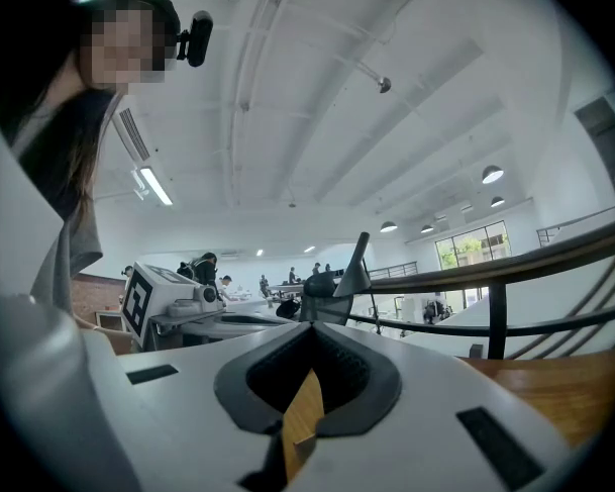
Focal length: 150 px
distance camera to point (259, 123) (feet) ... 6.8
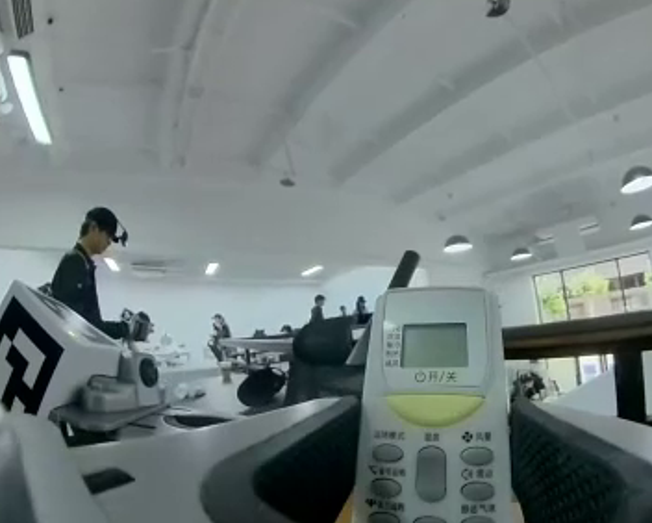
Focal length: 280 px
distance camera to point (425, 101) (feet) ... 9.9
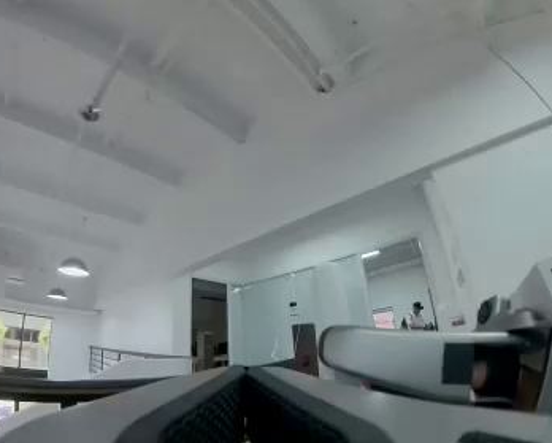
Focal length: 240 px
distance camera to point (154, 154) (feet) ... 10.3
